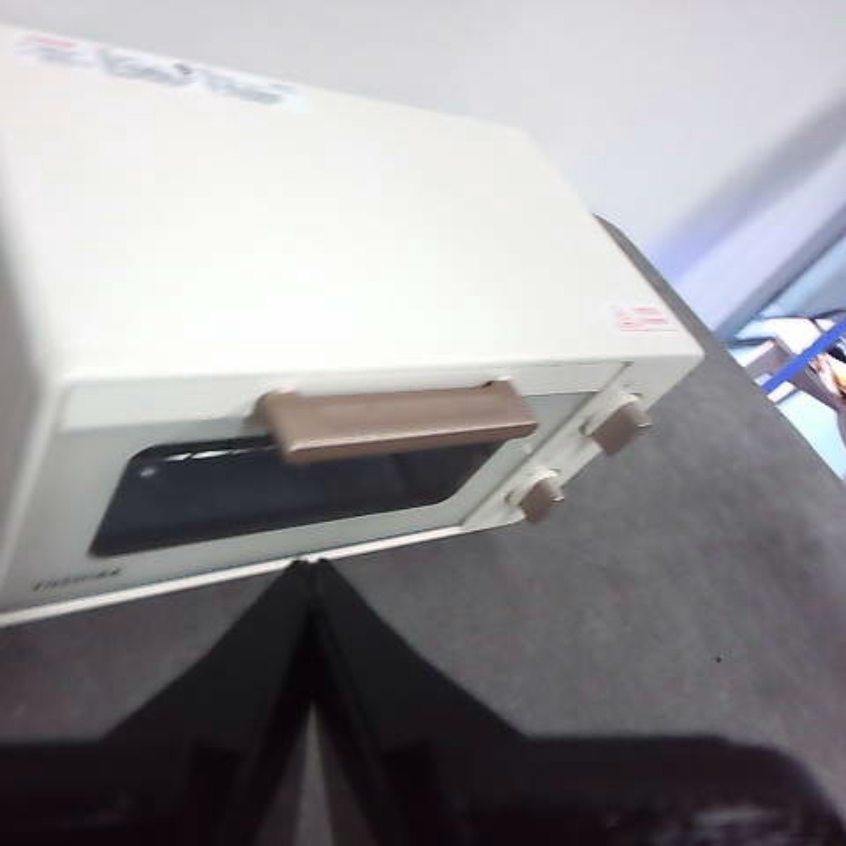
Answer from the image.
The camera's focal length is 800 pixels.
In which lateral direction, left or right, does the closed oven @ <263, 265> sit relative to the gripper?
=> For the closed oven @ <263, 265>, it's left.
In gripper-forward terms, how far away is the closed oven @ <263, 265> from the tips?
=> I'd say 221 mm.
